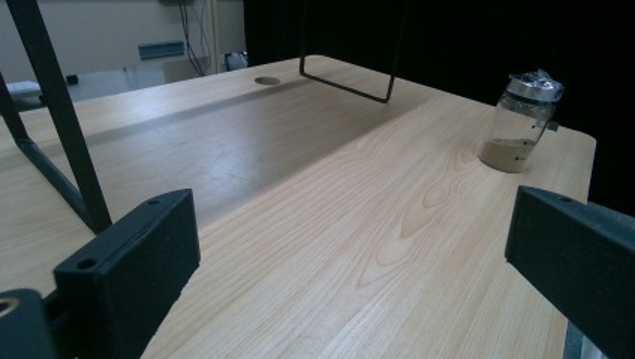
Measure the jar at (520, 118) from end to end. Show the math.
Actual span ≈ 13.3 cm
Edge pixels: (499, 169), (542, 70)
Apparent span = sqrt((542 - 499)^2 + (169 - 70)^2) = 108 px
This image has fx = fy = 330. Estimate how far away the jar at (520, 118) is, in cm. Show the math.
Distance = focal length * actual span / apparent span = 330 * 13.3 / 108 = 40.6 cm
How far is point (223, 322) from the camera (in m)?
0.222
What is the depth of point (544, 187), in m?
0.417
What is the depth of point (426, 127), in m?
0.552
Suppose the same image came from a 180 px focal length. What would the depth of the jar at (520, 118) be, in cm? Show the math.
Distance = focal length * actual span / apparent span = 180 * 13.3 / 108 = 22.2 cm
